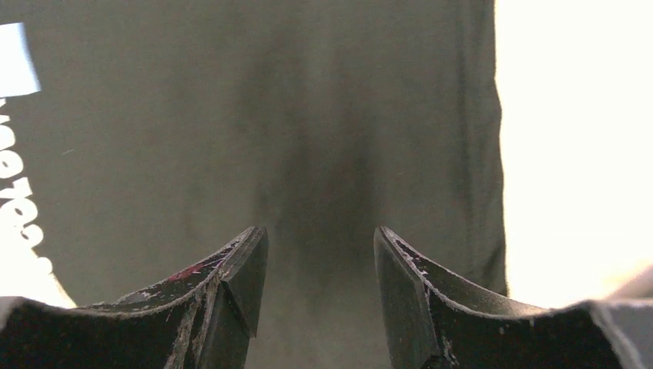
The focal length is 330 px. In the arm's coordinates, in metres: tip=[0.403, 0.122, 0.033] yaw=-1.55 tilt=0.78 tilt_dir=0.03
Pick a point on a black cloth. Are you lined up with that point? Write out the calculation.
Black cloth: pixel (291, 115)
Spot straight below the gripper: (318, 225)
Gap right in the image ≈ -0.013 m
Gap up in the image ≈ 0.053 m
Image right, in the arm's axes = (cos(yaw), sin(yaw)) = (cos(-1.55), sin(-1.55)) = (0.021, -1.000)
Image up, in the arm's axes = (-sin(yaw), cos(yaw)) = (1.000, 0.021)
Move = gap right × image right + gap up × image up = -0.013 × (0.021, -1.000) + 0.053 × (1.000, 0.021) = (0.053, 0.014) m
New position = tip + move = (0.403, 0.122) + (0.053, 0.014) = (0.456, 0.136) m
Distance to move = √(0.053² + 0.014²) = 0.055 m
Lined up (within 0.02 m)? 0.055 ≥ 0.02, so no
